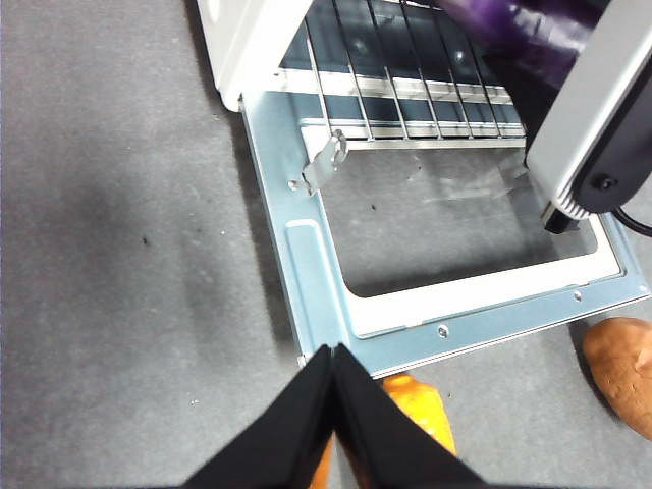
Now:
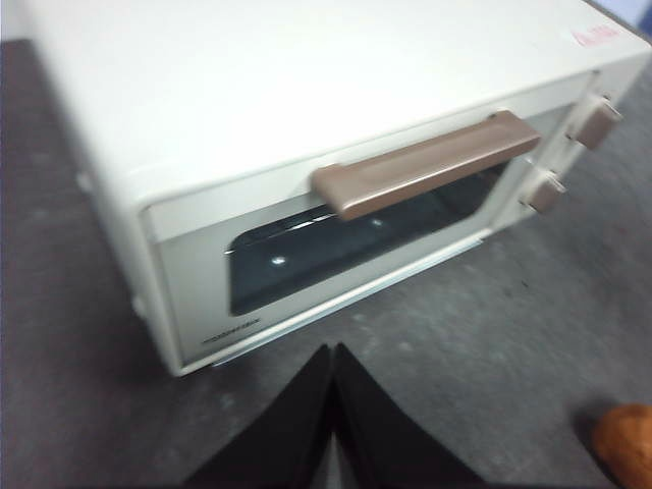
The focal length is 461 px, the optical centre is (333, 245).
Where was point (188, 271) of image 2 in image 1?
out of view
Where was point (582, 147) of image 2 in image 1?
out of view
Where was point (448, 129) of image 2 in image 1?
out of view
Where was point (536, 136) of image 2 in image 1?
out of view
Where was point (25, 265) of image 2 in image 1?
out of view
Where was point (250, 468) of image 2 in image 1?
on the gripper
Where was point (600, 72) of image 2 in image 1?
out of view
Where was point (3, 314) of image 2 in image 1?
out of view
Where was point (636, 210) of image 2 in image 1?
out of view
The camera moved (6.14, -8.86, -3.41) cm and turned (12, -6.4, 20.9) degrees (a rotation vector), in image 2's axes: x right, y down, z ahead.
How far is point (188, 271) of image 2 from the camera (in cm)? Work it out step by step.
Match in image 1: out of view, so can't triangulate
Depth ≈ 22.9 cm
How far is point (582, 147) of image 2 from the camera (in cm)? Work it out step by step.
Match in image 1: out of view, so can't triangulate
Depth ≈ 38.7 cm
